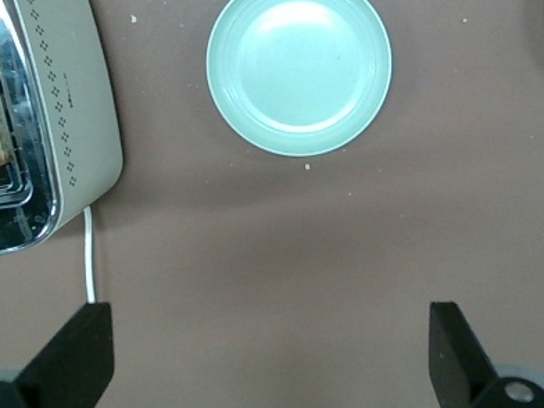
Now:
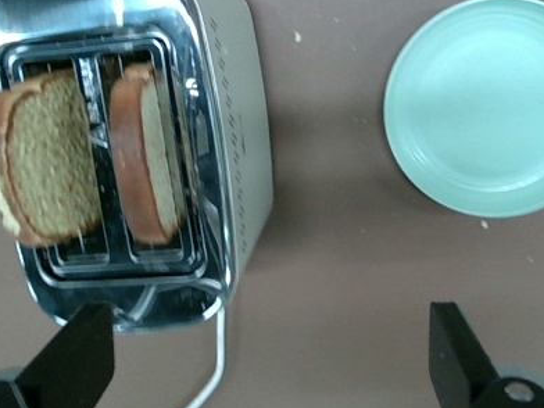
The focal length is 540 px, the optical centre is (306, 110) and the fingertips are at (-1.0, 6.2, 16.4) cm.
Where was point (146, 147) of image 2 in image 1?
out of view
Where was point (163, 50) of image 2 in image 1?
out of view
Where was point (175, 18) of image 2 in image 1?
out of view
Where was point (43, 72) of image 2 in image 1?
out of view
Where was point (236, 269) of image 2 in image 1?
[61, 196]
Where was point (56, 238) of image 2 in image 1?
out of view
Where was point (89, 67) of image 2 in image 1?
out of view
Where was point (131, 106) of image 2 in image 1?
out of view
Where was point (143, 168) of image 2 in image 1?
out of view
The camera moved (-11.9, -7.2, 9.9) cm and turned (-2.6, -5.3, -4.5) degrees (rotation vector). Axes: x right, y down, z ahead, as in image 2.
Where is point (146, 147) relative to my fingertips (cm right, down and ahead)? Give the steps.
Match in image 1: out of view, so can't triangulate
Estimated depth ≈ 30.5 cm
Right of the camera = (x - centre x) × depth / focal length = (146 - 306) × 30.5 / 540 = -9.0 cm
Down from the camera = (y - centre y) × depth / focal length = (147 - 110) × 30.5 / 540 = 2.1 cm
From the fingertips = (right, down, depth) - fingertips = (-9.0, 2.1, 30.5) - (-1.0, 6.2, 16.4) = (-8.0, -4.1, 14.1) cm
Between the fingers? no
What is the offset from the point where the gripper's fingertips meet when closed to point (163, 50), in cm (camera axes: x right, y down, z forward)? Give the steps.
Match in image 1: out of view, so can't triangulate
Estimated depth ≈ 33.1 cm
Right of the camera = (x - centre x) × depth / focal length = (163 - 306) × 33.1 / 540 = -8.8 cm
Down from the camera = (y - centre y) × depth / focal length = (50 - 110) × 33.1 / 540 = -3.7 cm
From the fingertips = (right, down, depth) - fingertips = (-8.8, -3.7, 33.1) - (-1.0, 6.2, 16.4) = (-7.8, -9.9, 16.7) cm
Between the fingers? no
